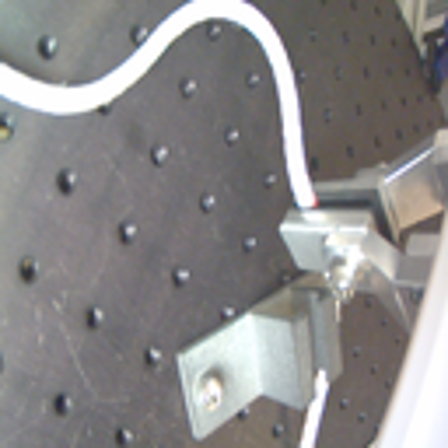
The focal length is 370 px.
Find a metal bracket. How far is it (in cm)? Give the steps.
Location: (274, 351)
Edges: (187, 409), (339, 322)
Apparent size = sqrt((339 - 187)^2 + (409 - 322)^2) = 175 px
Physical size: about 6.7 cm
Depth = focal length * physical size / apparent size = 370 * 6.7 / 175 = 14.2 cm
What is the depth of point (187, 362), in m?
0.131
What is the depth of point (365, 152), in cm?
21.0
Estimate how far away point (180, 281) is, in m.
0.133
